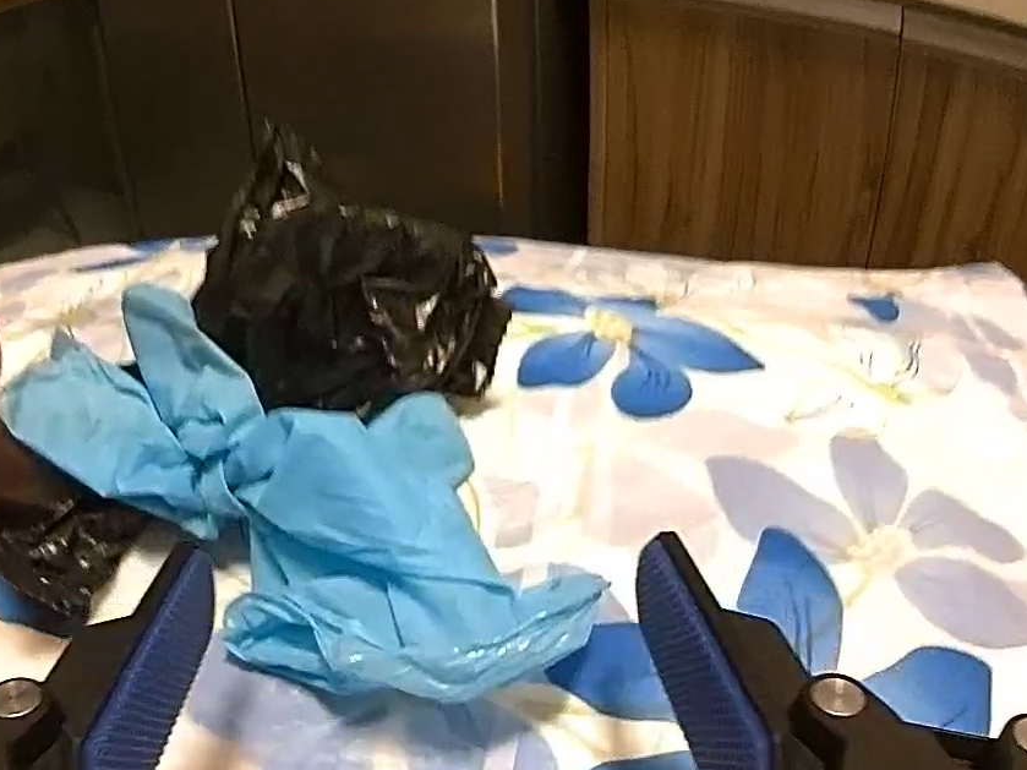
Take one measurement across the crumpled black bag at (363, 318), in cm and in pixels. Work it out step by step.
Physical span ≈ 8.7 cm
Opposite edges: (218, 235), (486, 388)
Span in pixels = √((486 - 218)² + (388 - 235)²) = 309 px
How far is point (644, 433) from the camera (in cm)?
21.3
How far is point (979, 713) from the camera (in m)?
0.12
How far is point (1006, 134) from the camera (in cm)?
48.8
